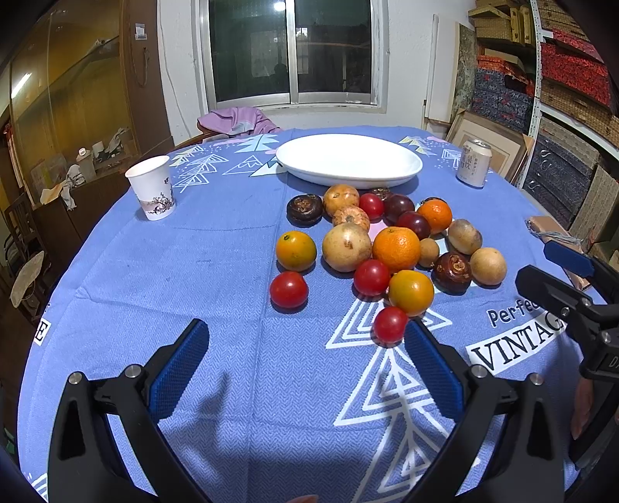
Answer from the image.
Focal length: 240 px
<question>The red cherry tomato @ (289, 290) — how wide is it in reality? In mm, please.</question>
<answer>30 mm</answer>
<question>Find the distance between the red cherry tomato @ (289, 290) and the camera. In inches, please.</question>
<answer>7.2 in</answer>
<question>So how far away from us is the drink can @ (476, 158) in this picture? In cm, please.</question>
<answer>33.7 cm</answer>
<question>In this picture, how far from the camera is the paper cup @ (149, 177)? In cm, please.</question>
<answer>26.6 cm</answer>
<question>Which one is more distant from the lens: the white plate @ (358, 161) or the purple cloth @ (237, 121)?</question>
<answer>the purple cloth</answer>
